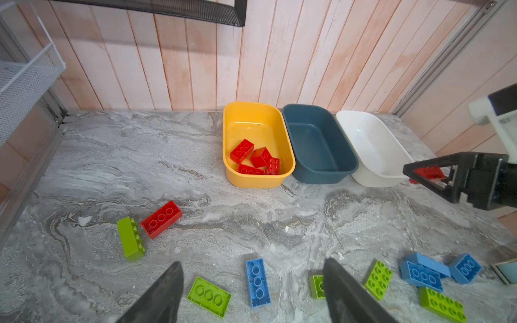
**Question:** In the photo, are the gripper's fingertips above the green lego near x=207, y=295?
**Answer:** Yes.

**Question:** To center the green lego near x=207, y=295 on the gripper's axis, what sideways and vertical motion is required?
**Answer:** Slide 7.4 cm left and 21.6 cm down.

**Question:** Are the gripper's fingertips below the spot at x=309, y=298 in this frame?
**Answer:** No.

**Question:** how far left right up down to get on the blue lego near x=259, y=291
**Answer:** Move the gripper 0.9 cm right and 22.0 cm down.

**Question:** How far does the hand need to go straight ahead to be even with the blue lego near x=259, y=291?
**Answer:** 11.6 cm more.

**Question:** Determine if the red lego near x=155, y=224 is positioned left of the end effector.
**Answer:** yes

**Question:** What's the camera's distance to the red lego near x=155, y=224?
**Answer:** The red lego near x=155, y=224 sits about 33.6 cm away.

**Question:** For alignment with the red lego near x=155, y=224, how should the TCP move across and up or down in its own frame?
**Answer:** To center the red lego near x=155, y=224 on the tool axis, the gripper moves 18.3 cm left and 15.7 cm down.

